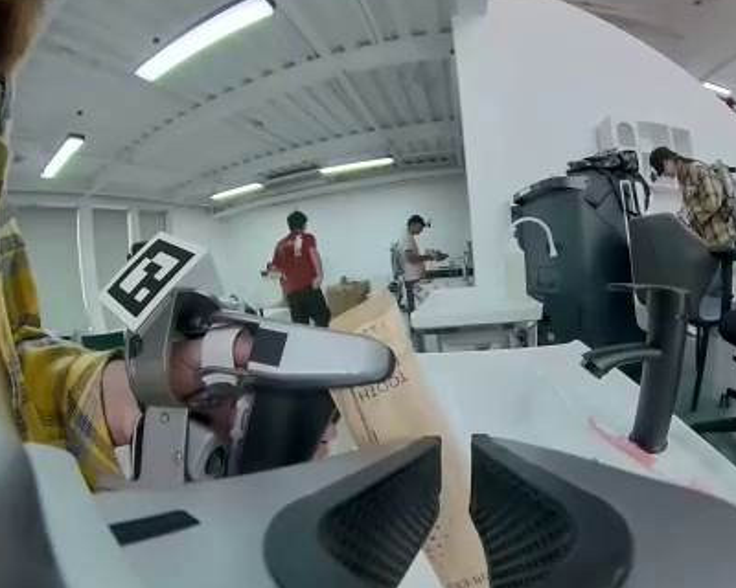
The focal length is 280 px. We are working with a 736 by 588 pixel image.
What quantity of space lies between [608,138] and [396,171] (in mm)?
3509

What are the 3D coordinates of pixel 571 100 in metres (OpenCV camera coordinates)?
(1.747, -1.869, 1.810)

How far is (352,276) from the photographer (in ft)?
16.92

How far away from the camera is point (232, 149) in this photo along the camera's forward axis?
3978 millimetres

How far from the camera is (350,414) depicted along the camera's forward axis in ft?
0.52

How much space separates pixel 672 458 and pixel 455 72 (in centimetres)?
332.1

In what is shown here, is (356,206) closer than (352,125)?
No

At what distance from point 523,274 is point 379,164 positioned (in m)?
4.13

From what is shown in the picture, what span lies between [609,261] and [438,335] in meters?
0.86

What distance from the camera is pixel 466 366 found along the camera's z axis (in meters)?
0.52

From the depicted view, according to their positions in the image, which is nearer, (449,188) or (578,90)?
(578,90)

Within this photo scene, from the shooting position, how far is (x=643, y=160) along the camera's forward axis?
157.0cm

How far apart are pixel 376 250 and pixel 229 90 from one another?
127.20 inches

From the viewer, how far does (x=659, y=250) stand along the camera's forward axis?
0.67m

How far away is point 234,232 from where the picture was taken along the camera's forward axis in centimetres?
573.5

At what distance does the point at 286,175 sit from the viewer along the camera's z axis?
4909mm

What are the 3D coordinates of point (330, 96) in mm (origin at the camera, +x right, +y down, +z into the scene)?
(-529, -2188, 2843)

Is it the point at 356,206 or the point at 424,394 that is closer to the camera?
the point at 424,394

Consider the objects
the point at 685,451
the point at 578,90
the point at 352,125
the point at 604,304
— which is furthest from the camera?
the point at 352,125

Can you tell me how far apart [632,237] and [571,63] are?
2338mm

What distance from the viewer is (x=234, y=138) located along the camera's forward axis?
11.917 feet

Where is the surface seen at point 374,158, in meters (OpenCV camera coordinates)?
(0.027, -2.136, 4.243)

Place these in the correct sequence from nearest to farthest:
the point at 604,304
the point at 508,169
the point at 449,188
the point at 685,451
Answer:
1. the point at 685,451
2. the point at 604,304
3. the point at 508,169
4. the point at 449,188
